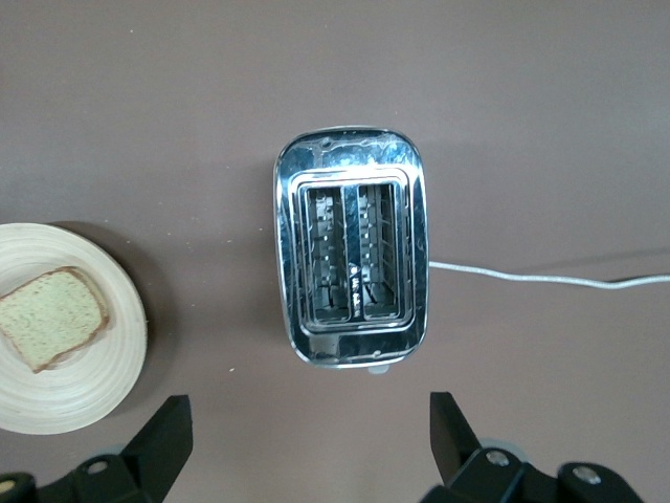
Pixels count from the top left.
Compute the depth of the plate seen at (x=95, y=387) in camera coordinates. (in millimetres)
585mm

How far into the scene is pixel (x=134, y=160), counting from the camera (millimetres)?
558mm

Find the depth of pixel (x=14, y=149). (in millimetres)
548mm

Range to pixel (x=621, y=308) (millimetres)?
621mm

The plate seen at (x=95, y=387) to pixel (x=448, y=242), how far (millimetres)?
556mm

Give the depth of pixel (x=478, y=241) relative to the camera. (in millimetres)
595mm

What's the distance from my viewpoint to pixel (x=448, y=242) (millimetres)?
593mm

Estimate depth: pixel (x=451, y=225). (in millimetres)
589mm

